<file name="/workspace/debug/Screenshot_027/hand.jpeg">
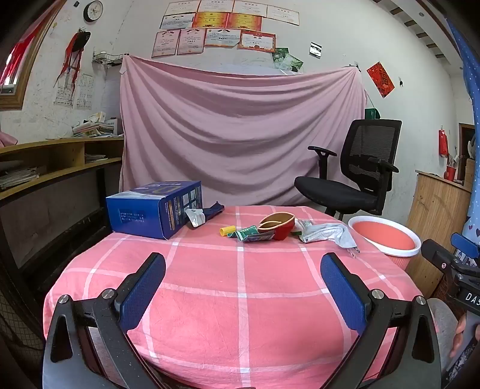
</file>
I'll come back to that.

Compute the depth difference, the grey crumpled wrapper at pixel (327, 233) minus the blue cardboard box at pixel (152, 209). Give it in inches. 1.9
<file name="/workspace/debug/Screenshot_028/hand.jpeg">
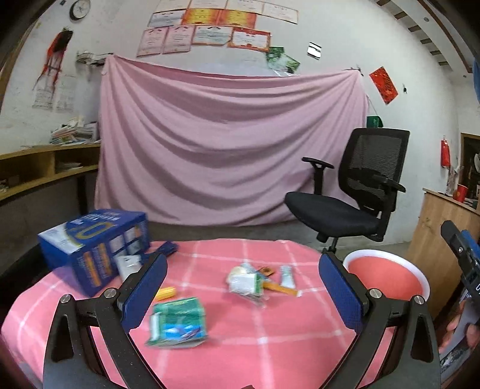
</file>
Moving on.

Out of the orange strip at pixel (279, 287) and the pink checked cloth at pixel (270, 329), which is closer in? pink checked cloth
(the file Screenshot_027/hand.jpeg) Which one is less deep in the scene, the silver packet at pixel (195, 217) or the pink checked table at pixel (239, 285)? pink checked table
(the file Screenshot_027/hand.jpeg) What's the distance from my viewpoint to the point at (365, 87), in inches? 44.8
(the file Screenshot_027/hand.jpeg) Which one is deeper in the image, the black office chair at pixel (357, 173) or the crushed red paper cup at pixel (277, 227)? black office chair
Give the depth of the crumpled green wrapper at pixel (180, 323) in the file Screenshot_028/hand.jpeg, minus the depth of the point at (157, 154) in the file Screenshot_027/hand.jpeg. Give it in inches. -36.7
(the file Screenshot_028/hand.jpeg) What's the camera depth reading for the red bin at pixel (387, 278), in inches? 15.6
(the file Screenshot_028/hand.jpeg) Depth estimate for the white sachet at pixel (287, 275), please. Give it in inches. 12.2
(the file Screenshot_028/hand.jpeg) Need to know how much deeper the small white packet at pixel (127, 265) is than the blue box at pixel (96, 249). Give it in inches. 1.5
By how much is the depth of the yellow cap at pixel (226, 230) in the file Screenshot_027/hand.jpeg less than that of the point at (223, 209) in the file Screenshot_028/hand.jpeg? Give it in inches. 30.7
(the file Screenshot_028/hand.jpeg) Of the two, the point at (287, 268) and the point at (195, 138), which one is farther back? point at (195, 138)
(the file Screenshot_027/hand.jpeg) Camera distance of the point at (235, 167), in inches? 47.3
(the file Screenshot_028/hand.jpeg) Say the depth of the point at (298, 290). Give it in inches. 10.6
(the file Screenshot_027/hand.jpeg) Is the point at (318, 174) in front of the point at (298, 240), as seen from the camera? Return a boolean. False
